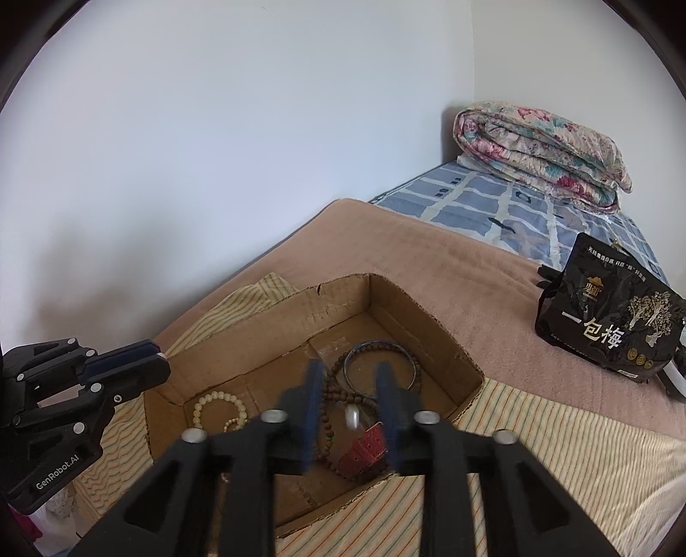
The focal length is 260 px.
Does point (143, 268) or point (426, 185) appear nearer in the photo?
point (143, 268)

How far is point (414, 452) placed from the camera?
0.219 feet

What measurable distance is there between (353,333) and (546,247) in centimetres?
48.7

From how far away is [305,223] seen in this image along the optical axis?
1.639 ft

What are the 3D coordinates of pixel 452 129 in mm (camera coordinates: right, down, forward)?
(458, -713, 884)

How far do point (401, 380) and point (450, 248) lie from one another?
26.8 centimetres

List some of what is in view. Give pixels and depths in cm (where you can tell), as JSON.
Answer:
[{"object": "small white bead", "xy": [352, 415], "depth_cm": 22.1}, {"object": "open cardboard box", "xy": [343, 294], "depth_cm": 27.9}, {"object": "striped yellow cloth", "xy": [537, 433], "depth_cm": 18.5}, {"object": "folded floral quilt", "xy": [544, 145], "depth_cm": 61.5}, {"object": "dark bangle", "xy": [379, 356]}, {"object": "pink-strap watch", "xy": [364, 448], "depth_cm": 15.4}]

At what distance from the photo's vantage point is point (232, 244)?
1.272 feet

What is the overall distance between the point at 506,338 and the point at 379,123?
1.804 feet

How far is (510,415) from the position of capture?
20.7 centimetres

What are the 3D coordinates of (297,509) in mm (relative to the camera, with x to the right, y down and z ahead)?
(-38, 173, 161)

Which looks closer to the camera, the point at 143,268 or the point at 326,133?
the point at 143,268

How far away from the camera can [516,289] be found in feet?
1.11

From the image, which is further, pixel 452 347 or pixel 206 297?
pixel 206 297

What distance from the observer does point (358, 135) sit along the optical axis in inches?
19.74

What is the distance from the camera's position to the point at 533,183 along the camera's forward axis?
72.5 cm

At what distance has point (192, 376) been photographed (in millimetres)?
223

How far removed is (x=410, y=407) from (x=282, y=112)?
44.1 centimetres
